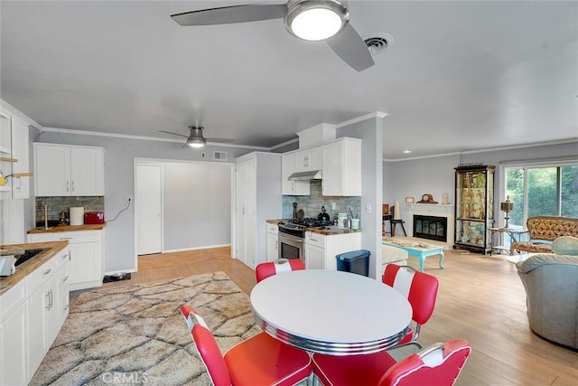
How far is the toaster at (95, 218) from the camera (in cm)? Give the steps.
Edges: (83, 218), (104, 217)
Real size ≈ 33.0 cm
Size in pixels = sqrt((104 - 83)^2 + (218 - 217)^2) = 21 px
Focal length ≈ 270 px
Distance from the camera = focal length * real size / size in pixels = 270 * 33.0 / 21 = 424.3 cm
